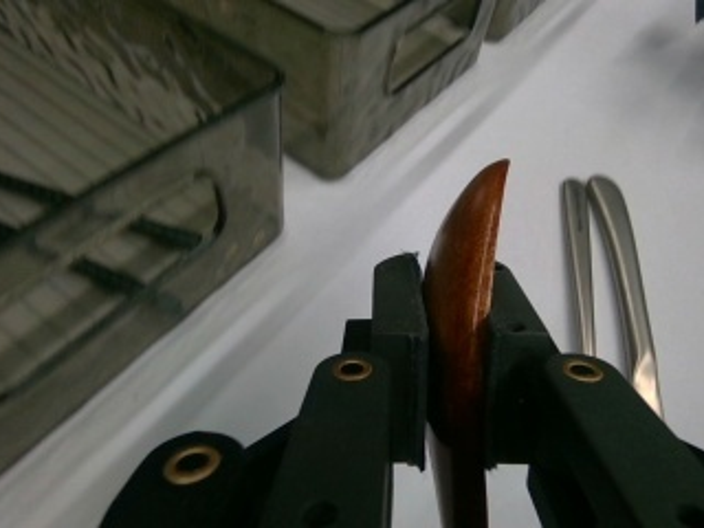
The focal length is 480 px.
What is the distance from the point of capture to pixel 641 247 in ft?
0.744

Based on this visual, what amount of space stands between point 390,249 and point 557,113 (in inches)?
6.00

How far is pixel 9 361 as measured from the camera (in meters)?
0.175

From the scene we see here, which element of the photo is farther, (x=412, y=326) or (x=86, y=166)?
(x=86, y=166)

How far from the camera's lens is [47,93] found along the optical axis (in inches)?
9.90

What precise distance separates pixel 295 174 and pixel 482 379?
177 mm

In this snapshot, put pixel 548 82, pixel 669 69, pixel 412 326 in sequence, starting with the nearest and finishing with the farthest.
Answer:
pixel 412 326, pixel 548 82, pixel 669 69

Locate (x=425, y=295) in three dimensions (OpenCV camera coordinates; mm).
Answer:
(14, 6, 90)

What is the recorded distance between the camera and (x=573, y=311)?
0.667 feet

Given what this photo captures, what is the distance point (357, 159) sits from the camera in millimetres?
237

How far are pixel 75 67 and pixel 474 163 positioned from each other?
20.5 cm

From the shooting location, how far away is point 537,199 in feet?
0.787

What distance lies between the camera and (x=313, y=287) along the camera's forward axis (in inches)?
7.94

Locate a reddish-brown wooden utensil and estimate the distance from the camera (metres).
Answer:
(465,287), 0.082 metres

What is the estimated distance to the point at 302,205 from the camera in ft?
0.741

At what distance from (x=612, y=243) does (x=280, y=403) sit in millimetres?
171

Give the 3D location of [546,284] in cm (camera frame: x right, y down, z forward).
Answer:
(8.9, 1.0, 21.0)

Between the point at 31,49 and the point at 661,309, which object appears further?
the point at 31,49
